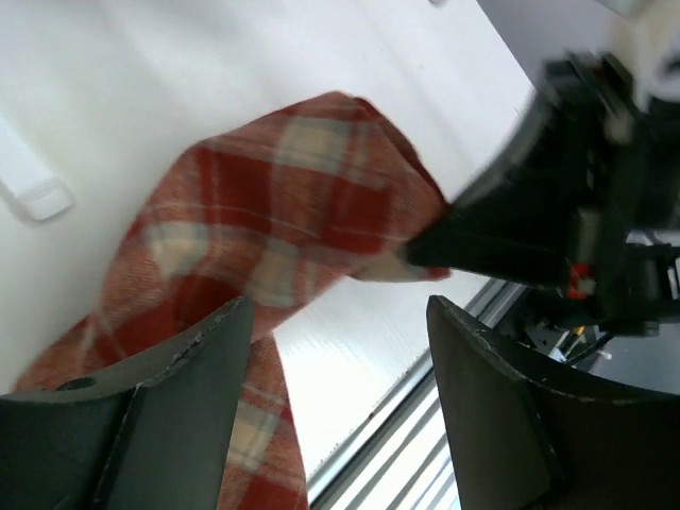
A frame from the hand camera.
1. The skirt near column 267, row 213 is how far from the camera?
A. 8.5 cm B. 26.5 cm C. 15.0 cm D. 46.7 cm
B
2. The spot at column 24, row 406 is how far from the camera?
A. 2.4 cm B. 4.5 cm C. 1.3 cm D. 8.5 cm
B
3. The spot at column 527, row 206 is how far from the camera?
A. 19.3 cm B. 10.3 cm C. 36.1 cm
A
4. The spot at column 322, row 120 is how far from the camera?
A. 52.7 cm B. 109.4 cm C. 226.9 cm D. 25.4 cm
D
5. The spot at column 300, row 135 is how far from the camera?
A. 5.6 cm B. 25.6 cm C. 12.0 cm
B
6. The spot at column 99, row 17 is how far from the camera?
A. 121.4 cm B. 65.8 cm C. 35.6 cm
C
